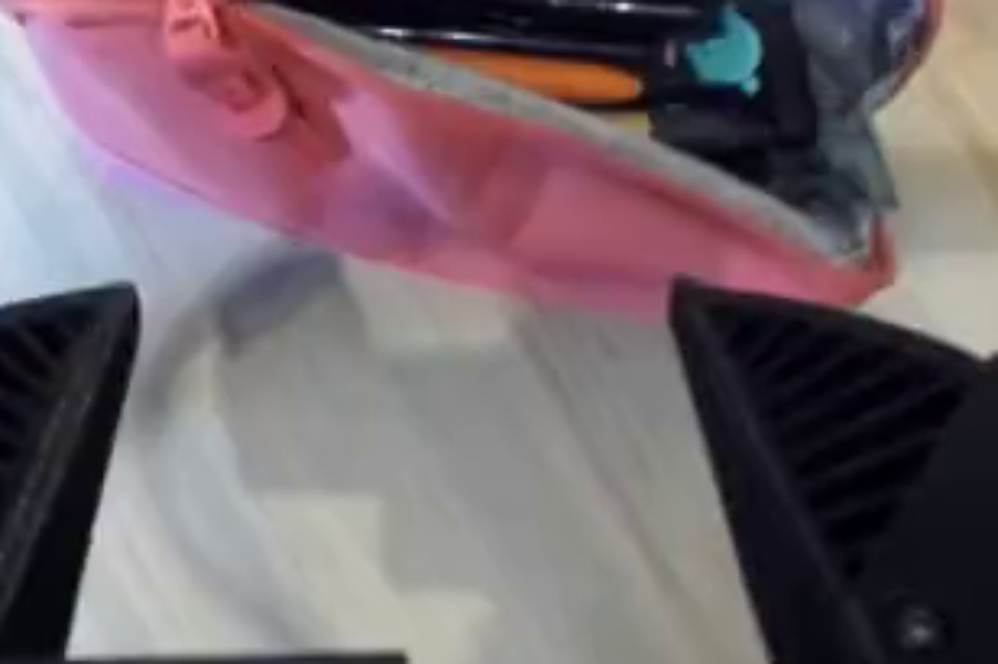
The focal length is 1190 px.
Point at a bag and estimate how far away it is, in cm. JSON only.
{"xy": [471, 137], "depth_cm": 27.3}
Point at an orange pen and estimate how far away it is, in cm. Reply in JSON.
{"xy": [555, 72], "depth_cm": 29.7}
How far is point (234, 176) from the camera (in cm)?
30.4
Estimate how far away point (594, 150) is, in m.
0.264
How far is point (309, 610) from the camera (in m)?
0.363
